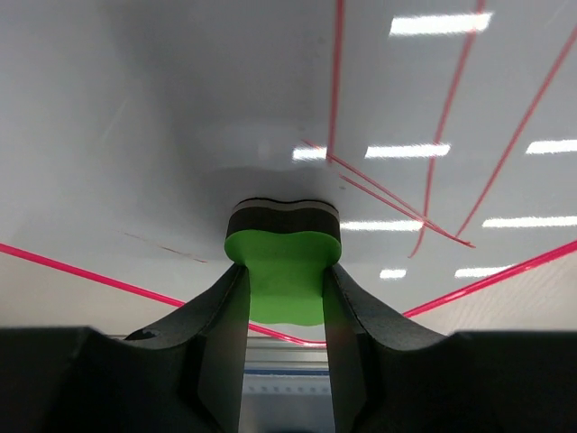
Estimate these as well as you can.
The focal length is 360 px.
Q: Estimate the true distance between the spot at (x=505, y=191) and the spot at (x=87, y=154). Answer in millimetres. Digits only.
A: 147
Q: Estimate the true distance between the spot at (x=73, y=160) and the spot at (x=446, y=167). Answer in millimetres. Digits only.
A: 129
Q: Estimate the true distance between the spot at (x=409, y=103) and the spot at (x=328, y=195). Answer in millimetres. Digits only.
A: 44
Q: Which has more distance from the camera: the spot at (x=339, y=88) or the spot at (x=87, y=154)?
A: spot at (x=87, y=154)
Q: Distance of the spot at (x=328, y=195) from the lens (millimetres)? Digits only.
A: 130
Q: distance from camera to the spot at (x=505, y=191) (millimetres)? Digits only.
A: 123
